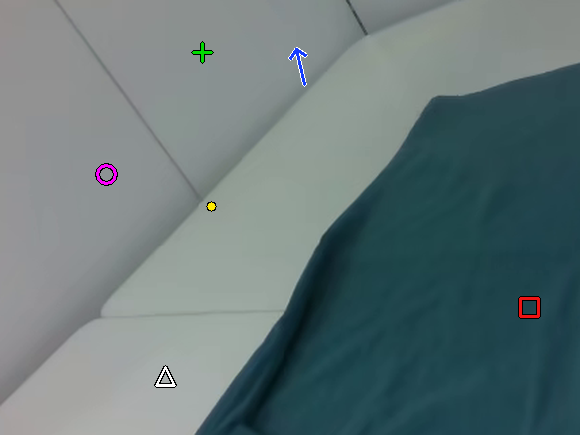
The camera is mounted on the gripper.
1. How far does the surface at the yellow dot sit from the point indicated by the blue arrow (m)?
0.294
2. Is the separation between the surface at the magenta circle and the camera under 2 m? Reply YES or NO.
YES
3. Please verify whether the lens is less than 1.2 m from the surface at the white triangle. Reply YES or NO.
YES
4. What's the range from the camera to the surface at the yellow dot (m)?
0.970
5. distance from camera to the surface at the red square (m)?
0.469
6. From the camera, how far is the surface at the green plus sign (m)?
1.045
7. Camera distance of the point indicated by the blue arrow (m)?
1.137
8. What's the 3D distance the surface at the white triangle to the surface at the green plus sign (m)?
0.505
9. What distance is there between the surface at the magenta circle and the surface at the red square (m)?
0.616
